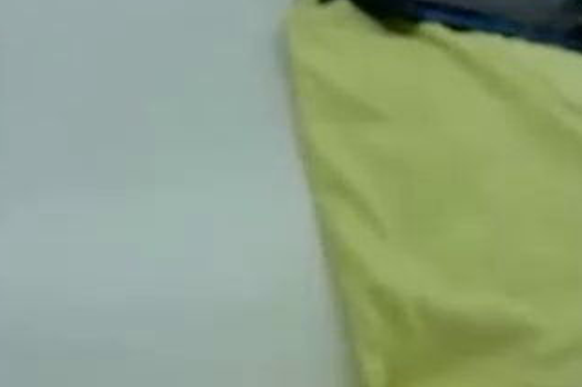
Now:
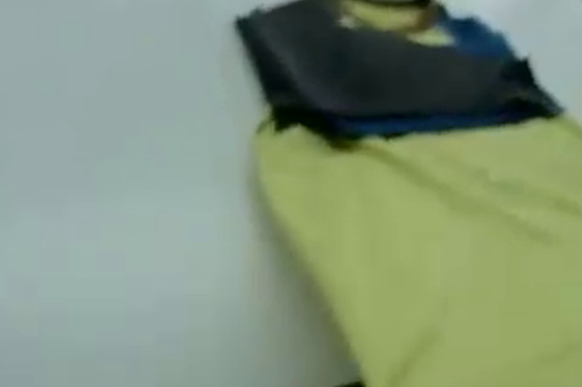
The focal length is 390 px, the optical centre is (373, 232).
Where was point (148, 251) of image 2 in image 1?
[124, 199]
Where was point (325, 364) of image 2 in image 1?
out of view
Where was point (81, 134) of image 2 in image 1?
[56, 50]
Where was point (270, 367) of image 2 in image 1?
out of view
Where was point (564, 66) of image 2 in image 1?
out of view
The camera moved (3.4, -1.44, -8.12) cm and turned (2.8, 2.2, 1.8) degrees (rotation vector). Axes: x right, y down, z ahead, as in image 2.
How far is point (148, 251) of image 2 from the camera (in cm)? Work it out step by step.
Same point in image 1: (124, 199)
Lens distortion: too large to triangulate
Depth by eye ≈ 20.4 cm
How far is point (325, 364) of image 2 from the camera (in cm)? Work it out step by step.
Same point in image 1: out of view, so can't triangulate
Depth by eye ≈ 20.6 cm
